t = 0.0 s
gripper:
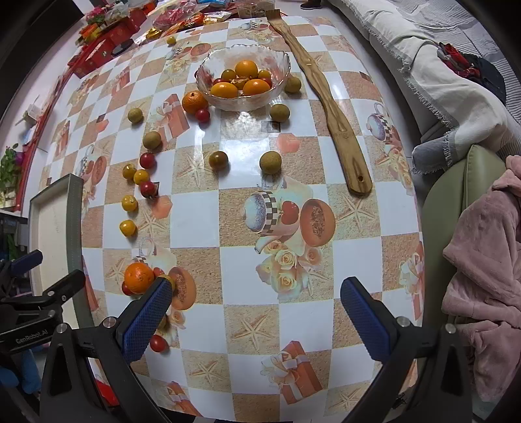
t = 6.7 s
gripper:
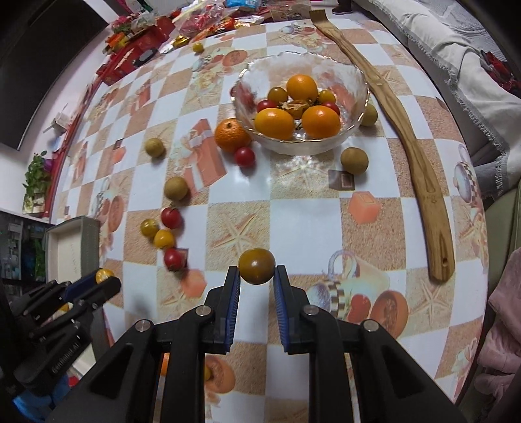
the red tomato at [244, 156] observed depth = 17.8 centimetres
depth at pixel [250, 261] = 10.8 centimetres
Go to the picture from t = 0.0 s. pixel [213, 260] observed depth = 21.8 centimetres
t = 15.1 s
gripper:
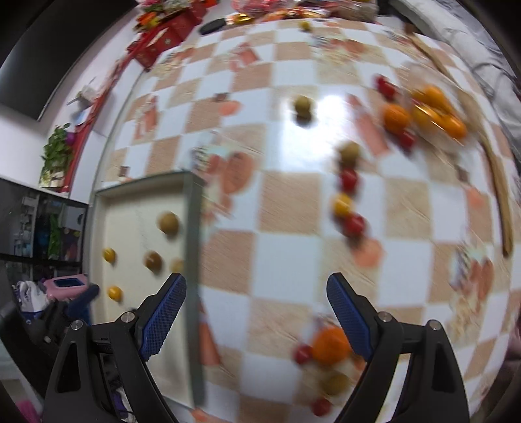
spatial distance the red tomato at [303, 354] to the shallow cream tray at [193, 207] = 18.3 centimetres
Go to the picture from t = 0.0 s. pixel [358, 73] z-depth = 23.0 centimetres
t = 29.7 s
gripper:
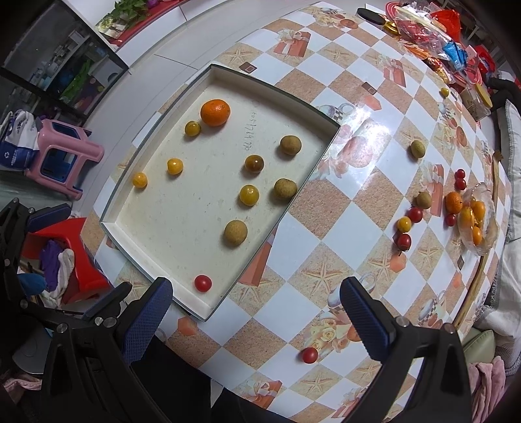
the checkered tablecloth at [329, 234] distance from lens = 23.6 centimetres
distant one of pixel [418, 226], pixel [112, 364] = Pixel [418, 226]
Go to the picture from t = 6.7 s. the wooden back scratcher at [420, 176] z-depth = 13.7 centimetres
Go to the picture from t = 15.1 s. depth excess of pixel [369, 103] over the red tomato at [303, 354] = 3.4 centimetres
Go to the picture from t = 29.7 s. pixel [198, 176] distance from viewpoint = 24.8 centimetres
